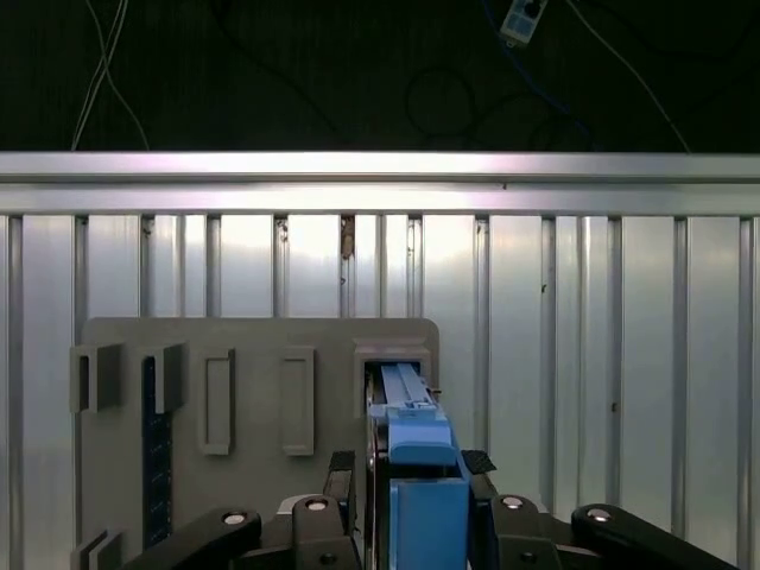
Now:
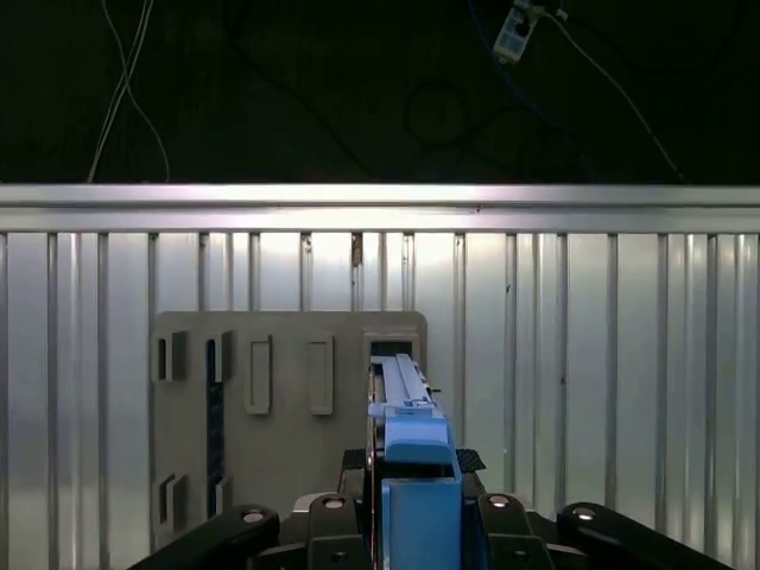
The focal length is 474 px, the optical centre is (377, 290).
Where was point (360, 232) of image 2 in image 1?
[351, 214]
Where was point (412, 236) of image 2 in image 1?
[420, 220]
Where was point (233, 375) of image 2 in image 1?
[184, 403]
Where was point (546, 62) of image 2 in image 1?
[557, 45]
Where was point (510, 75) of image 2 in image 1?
[518, 60]
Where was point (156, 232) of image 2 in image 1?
[85, 214]
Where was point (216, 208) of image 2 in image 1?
[164, 183]
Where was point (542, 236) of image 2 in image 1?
[588, 220]
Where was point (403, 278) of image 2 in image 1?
[407, 275]
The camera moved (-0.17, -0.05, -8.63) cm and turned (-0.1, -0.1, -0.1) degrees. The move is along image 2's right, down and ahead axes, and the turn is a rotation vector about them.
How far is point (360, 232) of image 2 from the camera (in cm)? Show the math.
In image 1: (351, 214)
Lens distortion: small
Corrected for the turn = (351, 214) rotated by (0.1, 0.1, 0.1) degrees = (352, 213)
Disparity in y = 213 - 232 = -19 px
Pixels from centre = 213 - 290 = -77 px
Depth = (focal length * move down - pixels from centre * move ahead) / disparity = (474 * (-0.05) - (-77) * (-8.63)) / (-19) = (-23.7 - 664.51) / (-19) = -688.21 / (-19) = 36.2 cm
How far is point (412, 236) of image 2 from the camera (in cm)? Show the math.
In image 1: (420, 220)
Lens distortion: small
Corrected for the turn = (420, 220) rotated by (0.1, 0.1, 0.1) degrees = (421, 219)
Disparity in y = 219 - 236 = -17 px
Pixels from centre = 219 - 290 = -71 px
Depth = (focal length * move down - pixels from centre * move ahead) / disparity = (474 * (-0.05) - (-71) * (-8.63)) / (-17) = (-23.7 - 612.73) / (-17) = -636.43 / (-17) = 37.4 cm
